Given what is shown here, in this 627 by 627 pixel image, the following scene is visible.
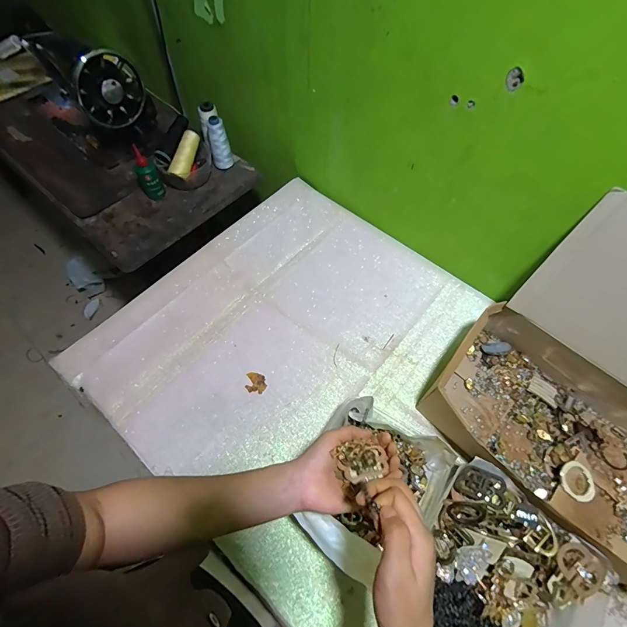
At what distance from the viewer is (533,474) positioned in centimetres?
49.6

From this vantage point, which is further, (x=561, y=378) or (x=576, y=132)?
(x=561, y=378)

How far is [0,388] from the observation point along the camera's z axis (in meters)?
1.291

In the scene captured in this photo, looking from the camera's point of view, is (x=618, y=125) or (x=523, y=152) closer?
(x=618, y=125)

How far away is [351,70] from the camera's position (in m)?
0.538

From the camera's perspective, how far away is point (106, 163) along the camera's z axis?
808 millimetres

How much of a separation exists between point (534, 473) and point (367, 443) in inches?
11.36

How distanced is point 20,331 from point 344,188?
1.588 metres

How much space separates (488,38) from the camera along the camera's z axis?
39.2 cm

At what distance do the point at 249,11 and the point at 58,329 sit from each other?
146.5 centimetres

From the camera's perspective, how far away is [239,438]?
527 millimetres

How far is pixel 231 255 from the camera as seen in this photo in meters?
0.688

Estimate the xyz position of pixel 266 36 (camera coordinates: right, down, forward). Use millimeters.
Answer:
(-85, -500, 617)

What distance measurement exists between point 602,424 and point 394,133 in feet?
1.852

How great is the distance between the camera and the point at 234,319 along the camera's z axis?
2.071 feet

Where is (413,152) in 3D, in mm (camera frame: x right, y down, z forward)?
(163, -263, 556)

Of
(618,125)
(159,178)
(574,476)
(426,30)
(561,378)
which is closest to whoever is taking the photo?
(618,125)

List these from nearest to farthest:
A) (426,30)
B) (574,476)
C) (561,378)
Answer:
(426,30) → (574,476) → (561,378)

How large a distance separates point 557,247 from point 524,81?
20.9cm

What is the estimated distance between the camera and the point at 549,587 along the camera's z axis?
392 millimetres

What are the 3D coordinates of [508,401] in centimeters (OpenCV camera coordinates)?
(30.8, 13.9, 54.1)

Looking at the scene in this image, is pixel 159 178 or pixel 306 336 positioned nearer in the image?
pixel 306 336

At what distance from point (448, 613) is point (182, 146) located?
0.902 m
